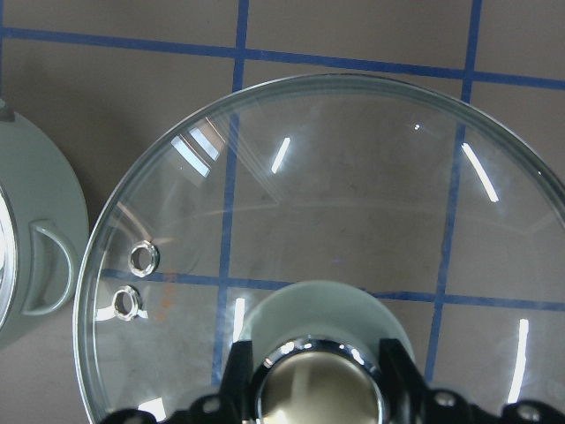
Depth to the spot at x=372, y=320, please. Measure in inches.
6.0 in
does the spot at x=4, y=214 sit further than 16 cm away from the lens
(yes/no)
yes
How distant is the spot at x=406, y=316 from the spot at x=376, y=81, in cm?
32.1 cm
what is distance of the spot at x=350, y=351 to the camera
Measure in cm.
13.4 cm
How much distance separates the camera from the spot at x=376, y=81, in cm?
19.4 cm
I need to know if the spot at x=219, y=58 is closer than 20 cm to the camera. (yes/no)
no
